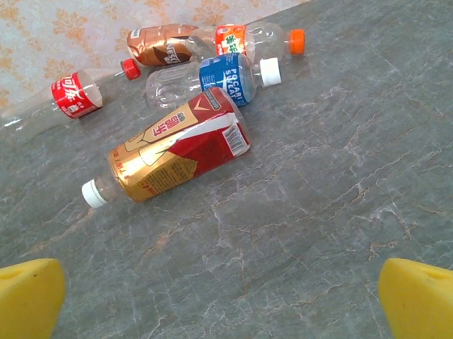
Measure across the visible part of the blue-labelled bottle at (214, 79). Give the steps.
True span ≈ 16.1 cm
Endpoints: (146, 82), (281, 78)
Span in pixels = √((281 − 146)² + (82 − 78)²) = 135 px
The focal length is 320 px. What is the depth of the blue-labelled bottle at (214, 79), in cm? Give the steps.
Depth = focal length × true span ÷ span in pixels = 320 × 16.1 ÷ 135 = 38.2 cm
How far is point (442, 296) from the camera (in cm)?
6.9
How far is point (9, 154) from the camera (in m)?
0.51
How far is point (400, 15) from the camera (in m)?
0.41
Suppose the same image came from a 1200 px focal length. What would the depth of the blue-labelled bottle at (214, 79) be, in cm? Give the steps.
Depth = focal length × true span ÷ span in pixels = 1200 × 16.1 ÷ 135 = 143.1 cm
